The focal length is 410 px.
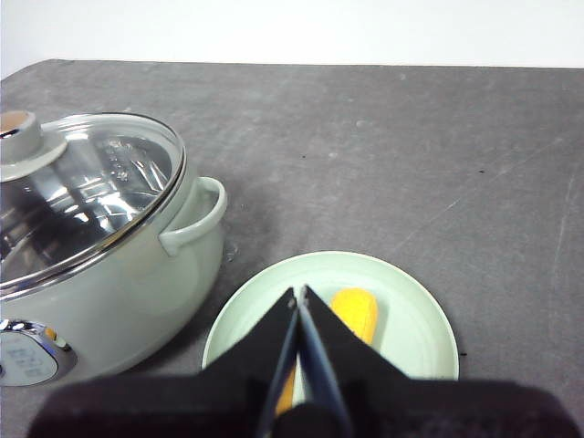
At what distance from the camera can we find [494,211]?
44.2 cm

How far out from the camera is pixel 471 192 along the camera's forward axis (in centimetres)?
46.9

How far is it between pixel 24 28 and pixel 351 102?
84.9 centimetres

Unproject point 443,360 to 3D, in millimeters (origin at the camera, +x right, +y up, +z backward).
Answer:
(110, -109, -316)

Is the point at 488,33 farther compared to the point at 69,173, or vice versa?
the point at 488,33

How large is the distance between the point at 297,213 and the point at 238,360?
0.400 meters

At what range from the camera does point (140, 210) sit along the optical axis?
444 millimetres

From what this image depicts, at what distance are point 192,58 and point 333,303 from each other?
2.342 feet

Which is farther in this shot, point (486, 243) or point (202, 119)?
point (202, 119)

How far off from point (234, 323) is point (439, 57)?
1.876 feet

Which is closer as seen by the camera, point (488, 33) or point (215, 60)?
point (488, 33)

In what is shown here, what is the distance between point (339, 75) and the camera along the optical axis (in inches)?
28.66

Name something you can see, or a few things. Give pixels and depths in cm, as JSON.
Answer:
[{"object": "plate", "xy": [411, 311], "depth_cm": 35.7}]

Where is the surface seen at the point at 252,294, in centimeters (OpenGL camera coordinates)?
(-4.4, -7.1, -38.3)

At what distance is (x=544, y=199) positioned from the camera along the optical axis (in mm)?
444

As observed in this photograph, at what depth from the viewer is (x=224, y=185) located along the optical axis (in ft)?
1.777

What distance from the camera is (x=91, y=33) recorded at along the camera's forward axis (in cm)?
91.6

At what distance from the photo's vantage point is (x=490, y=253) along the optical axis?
1.319 ft
